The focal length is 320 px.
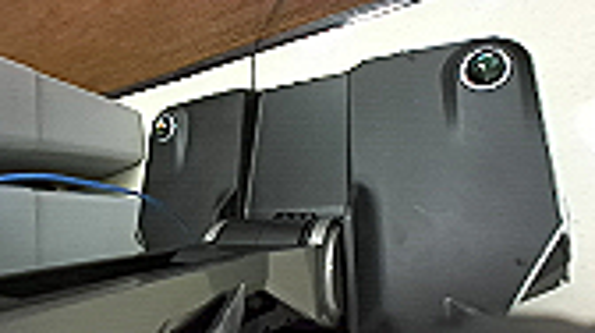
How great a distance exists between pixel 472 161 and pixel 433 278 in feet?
0.49

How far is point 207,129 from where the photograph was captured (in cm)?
57.7

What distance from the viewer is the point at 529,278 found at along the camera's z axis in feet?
1.13

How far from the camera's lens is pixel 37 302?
5.20 inches

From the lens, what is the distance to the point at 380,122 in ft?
1.45

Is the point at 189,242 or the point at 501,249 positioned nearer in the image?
the point at 501,249

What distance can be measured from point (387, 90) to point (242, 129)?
246mm

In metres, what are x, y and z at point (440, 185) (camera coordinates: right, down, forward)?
(0.179, 0.024, 0.399)

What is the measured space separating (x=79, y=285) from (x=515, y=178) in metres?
0.43

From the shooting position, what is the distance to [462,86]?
0.41m

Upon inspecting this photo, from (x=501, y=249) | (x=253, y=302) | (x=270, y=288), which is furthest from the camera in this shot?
(x=501, y=249)

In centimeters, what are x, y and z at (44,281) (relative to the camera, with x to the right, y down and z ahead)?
(-15.7, 7.2, 19.9)

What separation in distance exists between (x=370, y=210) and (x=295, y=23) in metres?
0.56

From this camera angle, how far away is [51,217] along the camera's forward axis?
0.69 metres

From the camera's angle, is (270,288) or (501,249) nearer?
(270,288)

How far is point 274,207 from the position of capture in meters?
0.52

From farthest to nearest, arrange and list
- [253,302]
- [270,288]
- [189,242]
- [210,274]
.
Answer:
[189,242]
[253,302]
[270,288]
[210,274]

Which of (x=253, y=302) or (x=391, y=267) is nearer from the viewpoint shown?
(x=253, y=302)

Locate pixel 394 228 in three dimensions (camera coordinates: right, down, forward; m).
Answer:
(0.123, 0.078, 0.402)

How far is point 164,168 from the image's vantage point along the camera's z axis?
60.5cm

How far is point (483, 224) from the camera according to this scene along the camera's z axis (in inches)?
14.71

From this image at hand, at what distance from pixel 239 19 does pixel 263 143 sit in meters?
0.52

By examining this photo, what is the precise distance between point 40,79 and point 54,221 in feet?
1.04
